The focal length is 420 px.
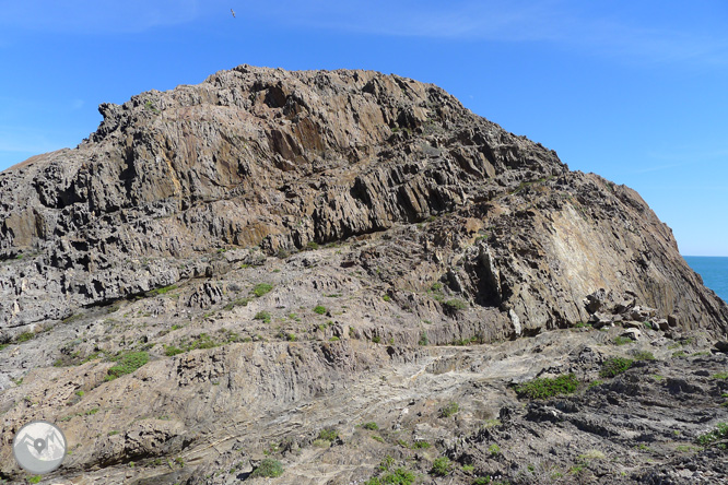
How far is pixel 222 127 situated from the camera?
38.5m

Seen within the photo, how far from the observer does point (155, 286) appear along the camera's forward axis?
30.2 metres

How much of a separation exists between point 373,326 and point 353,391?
5.09 metres

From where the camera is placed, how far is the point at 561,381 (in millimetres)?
20703

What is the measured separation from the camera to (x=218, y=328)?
79.2ft

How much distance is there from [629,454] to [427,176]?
28586 mm

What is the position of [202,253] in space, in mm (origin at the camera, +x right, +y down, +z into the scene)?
(-12606, 897, 33219)

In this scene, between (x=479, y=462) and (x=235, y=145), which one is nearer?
(x=479, y=462)

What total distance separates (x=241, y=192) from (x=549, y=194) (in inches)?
1050

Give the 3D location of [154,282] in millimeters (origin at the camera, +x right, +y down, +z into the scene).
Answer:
(-14881, 2836, 30203)

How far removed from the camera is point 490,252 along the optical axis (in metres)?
30.6

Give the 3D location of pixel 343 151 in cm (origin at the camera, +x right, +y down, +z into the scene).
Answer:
(-198, -894, 4162)

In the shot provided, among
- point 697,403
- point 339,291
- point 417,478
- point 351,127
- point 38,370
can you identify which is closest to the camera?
point 417,478

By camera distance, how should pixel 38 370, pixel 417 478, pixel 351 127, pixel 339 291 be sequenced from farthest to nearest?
pixel 351 127
pixel 339 291
pixel 38 370
pixel 417 478

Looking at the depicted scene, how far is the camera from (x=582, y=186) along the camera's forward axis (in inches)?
1529

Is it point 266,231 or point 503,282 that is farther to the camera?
point 266,231

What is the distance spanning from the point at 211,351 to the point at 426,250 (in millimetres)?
17291

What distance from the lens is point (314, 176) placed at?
130ft

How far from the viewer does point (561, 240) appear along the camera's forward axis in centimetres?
3278

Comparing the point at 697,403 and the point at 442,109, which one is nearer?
the point at 697,403

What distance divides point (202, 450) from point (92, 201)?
85.3ft

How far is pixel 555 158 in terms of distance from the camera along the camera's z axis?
44.3 m

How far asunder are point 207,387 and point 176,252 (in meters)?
15.8
